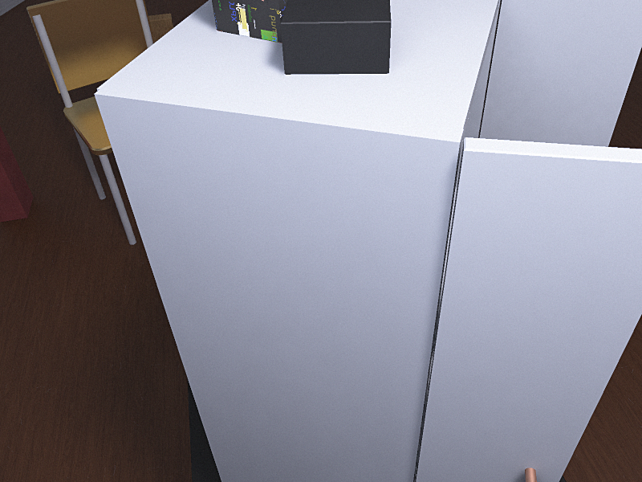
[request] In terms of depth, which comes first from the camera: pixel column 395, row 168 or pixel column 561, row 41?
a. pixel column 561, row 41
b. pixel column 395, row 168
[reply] b
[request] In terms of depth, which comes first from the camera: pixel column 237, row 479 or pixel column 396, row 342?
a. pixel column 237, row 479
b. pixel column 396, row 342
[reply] b
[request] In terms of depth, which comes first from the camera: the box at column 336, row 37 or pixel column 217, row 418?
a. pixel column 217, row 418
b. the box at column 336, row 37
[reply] b
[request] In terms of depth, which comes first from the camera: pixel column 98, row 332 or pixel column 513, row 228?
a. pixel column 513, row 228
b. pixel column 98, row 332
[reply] a
